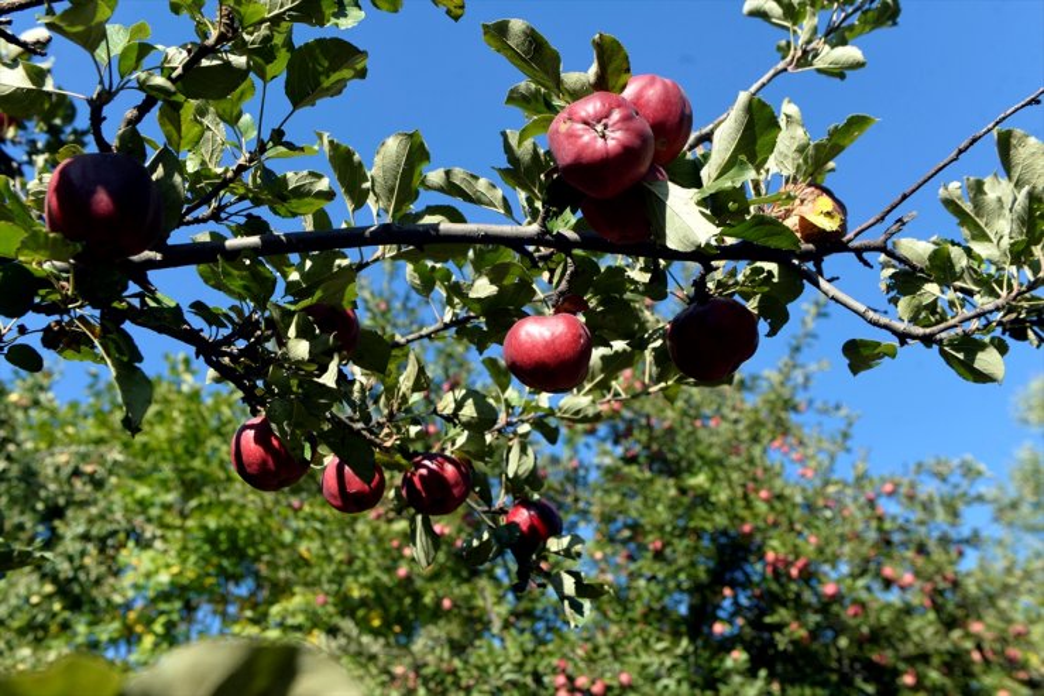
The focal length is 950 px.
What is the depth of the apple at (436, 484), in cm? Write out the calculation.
Edge pixels: (401, 484), (472, 484)
Actual span ≈ 6.5 cm
Span in pixels = 472 - 401 = 71 px
Depth = focal length · actual span / span in pixels = 950 · 6.5 / 71 = 87.0 cm
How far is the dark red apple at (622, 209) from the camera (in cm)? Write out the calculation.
Edge pixels: (583, 217), (667, 176)
Actual span ≈ 6.2 cm
Span in pixels = √((667 - 583)² + (217 - 176)²) = 93 px
Depth = focal length · actual span / span in pixels = 950 · 6.2 / 93 = 63.3 cm
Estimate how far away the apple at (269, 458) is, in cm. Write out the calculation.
Edge pixels: (239, 427), (292, 485)
Actual span ≈ 6.6 cm
Span in pixels = √((292 - 239)² + (485 - 427)²) = 79 px
Depth = focal length · actual span / span in pixels = 950 · 6.6 / 79 = 79.4 cm
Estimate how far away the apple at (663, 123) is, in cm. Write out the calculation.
Edge pixels: (635, 75), (675, 159)
Actual span ≈ 6.4 cm
Span in pixels = √((675 - 635)² + (159 - 75)²) = 93 px
Depth = focal length · actual span / span in pixels = 950 · 6.4 / 93 = 65.4 cm
